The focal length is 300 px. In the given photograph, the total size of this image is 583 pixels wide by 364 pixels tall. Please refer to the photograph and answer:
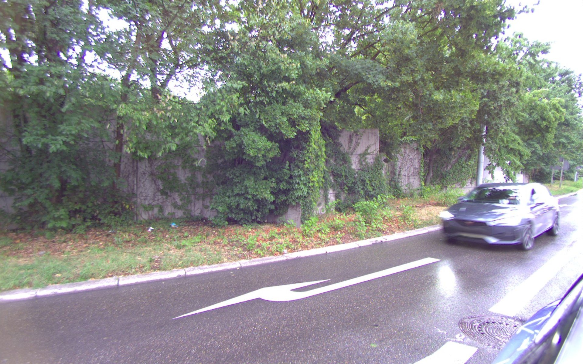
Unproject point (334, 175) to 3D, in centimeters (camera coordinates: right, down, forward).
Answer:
(183, -11, 1176)

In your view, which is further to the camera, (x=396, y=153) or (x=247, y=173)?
(x=396, y=153)

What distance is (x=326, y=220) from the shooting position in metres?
8.73

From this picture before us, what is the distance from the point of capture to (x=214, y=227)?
7.87 meters

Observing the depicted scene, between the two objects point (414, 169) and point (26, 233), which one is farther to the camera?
point (414, 169)

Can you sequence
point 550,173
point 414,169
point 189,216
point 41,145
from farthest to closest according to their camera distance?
point 550,173 > point 414,169 > point 189,216 > point 41,145

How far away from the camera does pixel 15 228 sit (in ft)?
24.2

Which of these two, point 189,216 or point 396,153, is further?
point 396,153

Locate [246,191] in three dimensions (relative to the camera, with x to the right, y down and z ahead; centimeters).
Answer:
(-106, 33, 770)

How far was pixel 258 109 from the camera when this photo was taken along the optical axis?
6848 mm

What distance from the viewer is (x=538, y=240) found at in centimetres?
743

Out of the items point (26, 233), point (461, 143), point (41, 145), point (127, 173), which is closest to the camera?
point (41, 145)

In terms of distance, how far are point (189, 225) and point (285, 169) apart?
2.93 meters

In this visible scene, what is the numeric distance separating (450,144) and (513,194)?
7.87 m

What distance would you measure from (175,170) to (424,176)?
478 inches

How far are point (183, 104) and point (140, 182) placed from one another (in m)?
3.56

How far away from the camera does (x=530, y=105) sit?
80.0 ft

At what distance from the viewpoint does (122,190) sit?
866cm

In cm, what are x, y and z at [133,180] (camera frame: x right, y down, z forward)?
(-437, 5, 853)

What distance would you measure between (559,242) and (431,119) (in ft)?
15.6

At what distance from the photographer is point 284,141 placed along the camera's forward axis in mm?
8737

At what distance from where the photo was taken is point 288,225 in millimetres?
7381

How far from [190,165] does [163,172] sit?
84 centimetres
